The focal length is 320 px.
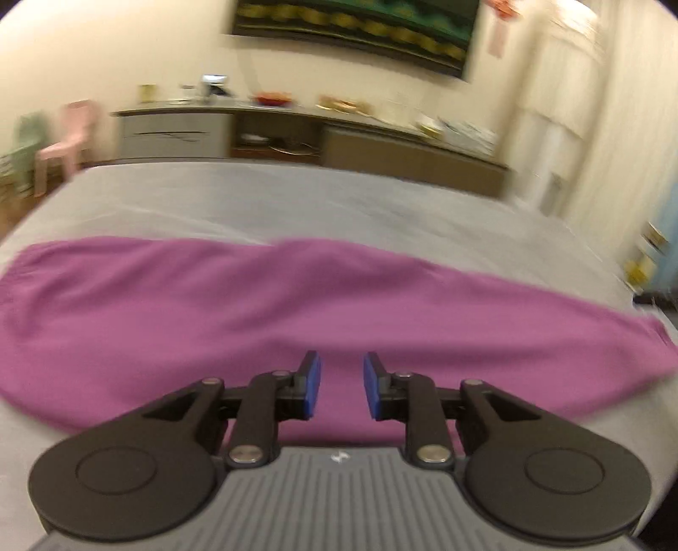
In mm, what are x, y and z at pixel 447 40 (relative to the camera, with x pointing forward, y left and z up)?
(1359, -634, 1457)

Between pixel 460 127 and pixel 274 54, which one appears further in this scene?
pixel 460 127

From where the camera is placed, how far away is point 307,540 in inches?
1.72

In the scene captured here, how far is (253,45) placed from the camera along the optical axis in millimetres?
1362

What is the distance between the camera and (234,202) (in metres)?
0.418

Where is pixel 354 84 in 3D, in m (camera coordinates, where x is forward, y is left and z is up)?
(1.612, -0.084, 1.218)

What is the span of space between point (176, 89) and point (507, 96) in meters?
2.203

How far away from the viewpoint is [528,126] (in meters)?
1.624

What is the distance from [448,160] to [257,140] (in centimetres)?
105.6

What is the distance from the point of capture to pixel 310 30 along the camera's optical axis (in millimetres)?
1273

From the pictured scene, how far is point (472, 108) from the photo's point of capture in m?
1.776

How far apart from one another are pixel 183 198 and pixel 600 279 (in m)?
0.815

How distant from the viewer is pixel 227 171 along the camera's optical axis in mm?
508

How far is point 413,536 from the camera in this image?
4.3 centimetres

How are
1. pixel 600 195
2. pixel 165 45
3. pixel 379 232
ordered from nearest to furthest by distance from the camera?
pixel 379 232
pixel 165 45
pixel 600 195

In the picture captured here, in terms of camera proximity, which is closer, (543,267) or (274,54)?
(543,267)

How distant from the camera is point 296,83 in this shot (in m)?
1.566

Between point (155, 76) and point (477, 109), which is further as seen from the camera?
point (477, 109)

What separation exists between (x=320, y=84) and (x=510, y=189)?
4.708 feet

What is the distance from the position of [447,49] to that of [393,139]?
0.735 meters

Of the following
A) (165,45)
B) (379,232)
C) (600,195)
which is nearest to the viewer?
(379,232)

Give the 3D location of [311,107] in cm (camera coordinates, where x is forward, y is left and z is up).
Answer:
(159.9, 16.7, 103.1)

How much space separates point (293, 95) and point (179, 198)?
1578 mm
